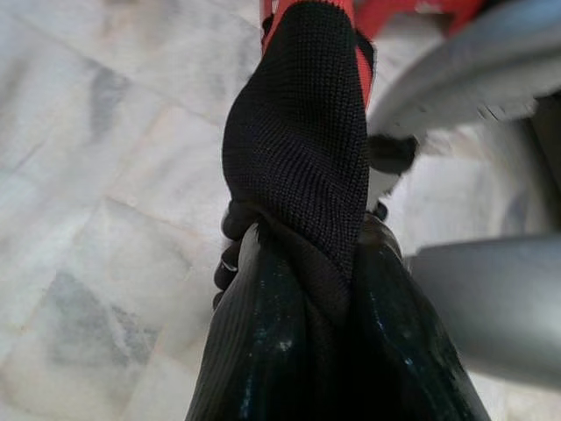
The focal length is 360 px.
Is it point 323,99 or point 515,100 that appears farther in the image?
point 515,100

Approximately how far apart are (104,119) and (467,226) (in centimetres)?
90.6

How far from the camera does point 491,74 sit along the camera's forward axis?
0.284 meters

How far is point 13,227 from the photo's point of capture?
2.329 feet

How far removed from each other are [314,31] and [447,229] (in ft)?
2.893

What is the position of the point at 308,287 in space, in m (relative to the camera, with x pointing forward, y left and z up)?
(0.061, -0.004, -0.013)

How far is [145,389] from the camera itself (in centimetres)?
68.5

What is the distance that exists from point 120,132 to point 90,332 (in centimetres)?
43.7

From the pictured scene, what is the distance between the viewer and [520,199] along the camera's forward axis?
2.942ft

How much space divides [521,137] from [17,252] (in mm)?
1220

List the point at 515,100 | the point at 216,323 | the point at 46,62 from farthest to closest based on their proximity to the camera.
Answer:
1. the point at 46,62
2. the point at 515,100
3. the point at 216,323

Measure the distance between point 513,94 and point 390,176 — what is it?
0.168m

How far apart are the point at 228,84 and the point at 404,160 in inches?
23.95

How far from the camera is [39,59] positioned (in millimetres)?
838

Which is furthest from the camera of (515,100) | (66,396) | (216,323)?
(66,396)

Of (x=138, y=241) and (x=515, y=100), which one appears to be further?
(x=138, y=241)

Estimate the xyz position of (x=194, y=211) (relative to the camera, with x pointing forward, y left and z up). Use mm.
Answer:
(791, 203, -5)

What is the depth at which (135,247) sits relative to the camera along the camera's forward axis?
743mm

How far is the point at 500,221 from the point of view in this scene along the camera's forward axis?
87.9 cm

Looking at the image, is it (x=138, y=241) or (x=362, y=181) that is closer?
(x=362, y=181)

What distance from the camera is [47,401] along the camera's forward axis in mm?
651

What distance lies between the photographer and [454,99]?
1.051 feet

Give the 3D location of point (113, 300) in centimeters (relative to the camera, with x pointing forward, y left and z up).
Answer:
(71.1, 34.8, -18.5)
